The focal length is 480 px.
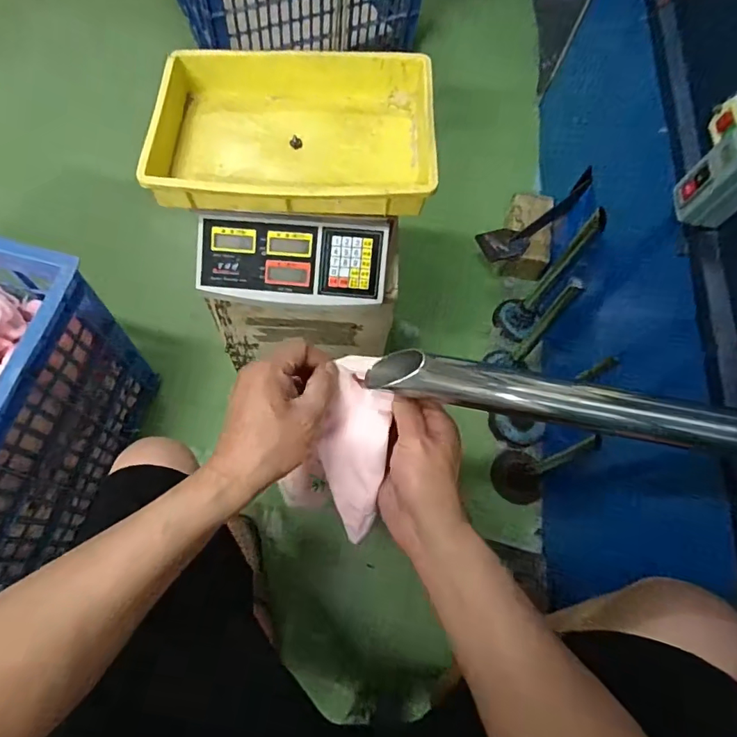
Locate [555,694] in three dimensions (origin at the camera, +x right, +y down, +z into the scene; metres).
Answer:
(0.116, 0.205, 0.330)

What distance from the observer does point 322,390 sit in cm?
37.9

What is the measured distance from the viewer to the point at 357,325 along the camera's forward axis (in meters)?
0.774

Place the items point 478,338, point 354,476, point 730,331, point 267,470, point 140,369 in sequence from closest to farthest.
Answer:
point 267,470 → point 354,476 → point 730,331 → point 140,369 → point 478,338

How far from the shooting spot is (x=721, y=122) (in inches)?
26.20

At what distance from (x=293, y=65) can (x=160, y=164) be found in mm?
235

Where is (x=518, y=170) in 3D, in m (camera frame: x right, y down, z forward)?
(0.556, -0.751, 1.861)

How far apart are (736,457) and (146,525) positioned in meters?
0.582

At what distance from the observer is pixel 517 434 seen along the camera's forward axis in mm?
1010

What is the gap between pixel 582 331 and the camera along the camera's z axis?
3.613 ft

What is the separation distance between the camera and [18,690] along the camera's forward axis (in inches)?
10.76

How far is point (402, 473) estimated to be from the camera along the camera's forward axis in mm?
382

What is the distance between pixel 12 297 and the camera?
0.761 m

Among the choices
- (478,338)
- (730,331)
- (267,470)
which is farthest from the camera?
(478,338)

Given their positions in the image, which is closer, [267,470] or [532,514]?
[267,470]

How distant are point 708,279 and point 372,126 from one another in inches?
18.61

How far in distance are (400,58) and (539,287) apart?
544 millimetres

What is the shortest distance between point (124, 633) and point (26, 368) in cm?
43.9

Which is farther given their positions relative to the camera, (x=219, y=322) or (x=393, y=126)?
(x=219, y=322)

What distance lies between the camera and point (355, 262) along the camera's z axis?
650mm

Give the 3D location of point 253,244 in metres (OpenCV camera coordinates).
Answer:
(-0.160, -0.171, 0.642)

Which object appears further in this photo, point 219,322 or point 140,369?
point 140,369

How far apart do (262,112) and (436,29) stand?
1.510 meters
